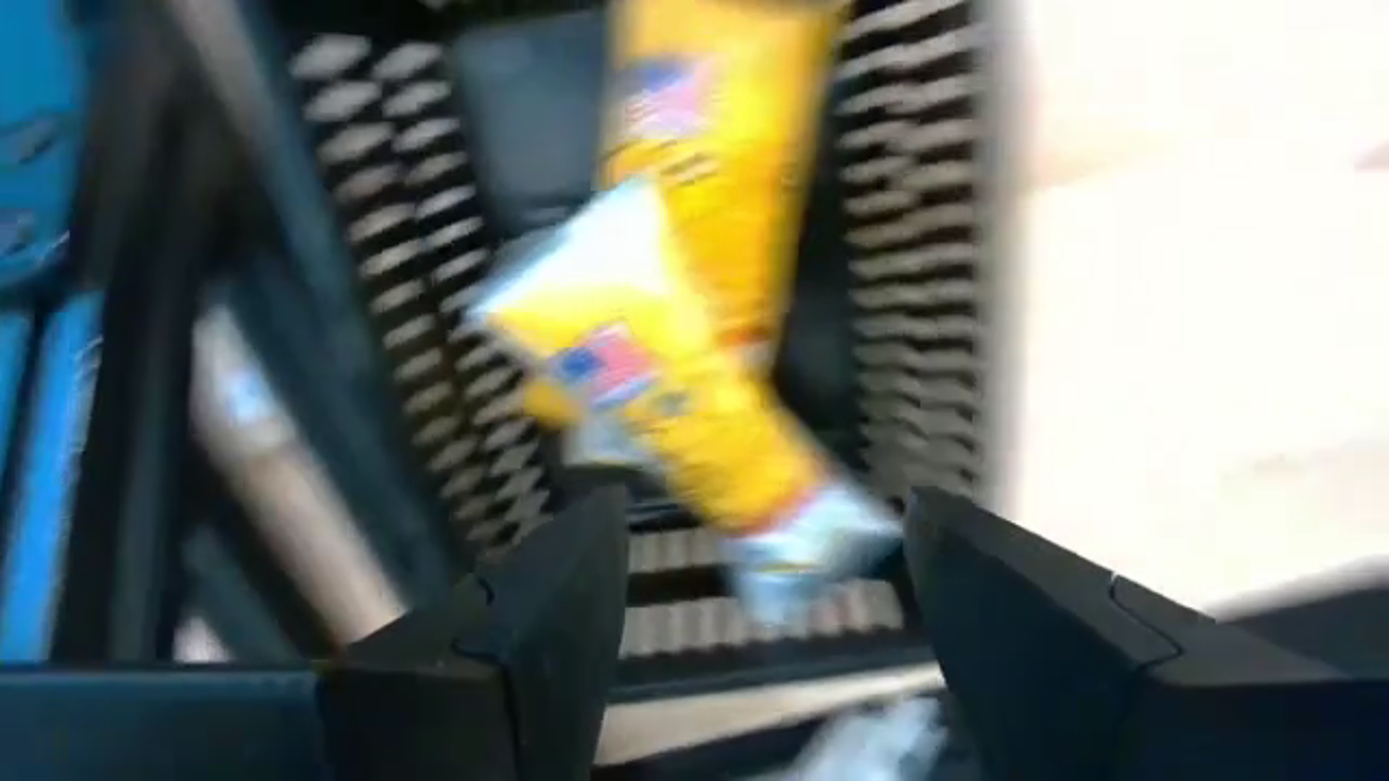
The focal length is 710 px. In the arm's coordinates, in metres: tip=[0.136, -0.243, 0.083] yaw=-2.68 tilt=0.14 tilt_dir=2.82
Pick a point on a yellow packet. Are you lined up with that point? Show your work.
Yellow packet: pixel (721, 61)
Spot straight below the gripper: (739, 438)
Offset right in the image ≈ -0.001 m
Offset up in the image ≈ 0.064 m
Image right, in the arm's axes = (cos(yaw), sin(yaw)) = (cos(-2.68), sin(-2.68)) = (-0.895, -0.445)
Image up, in the arm's axes = (-sin(yaw), cos(yaw)) = (0.445, -0.895)
Move = offset right * image right + offset up * image up = -0.001 * (-0.895, -0.445) + 0.064 * (0.445, -0.895) = (0.029, -0.057) m
New position = tip + move = (0.136, -0.243) + (0.029, -0.057) = (0.165, -0.300) m
Length of the move = sqrt(0.029^2 + (-0.057)^2) = 0.064 m
Lined up (within 0.02 m)? 0.064 >= 0.02, so no
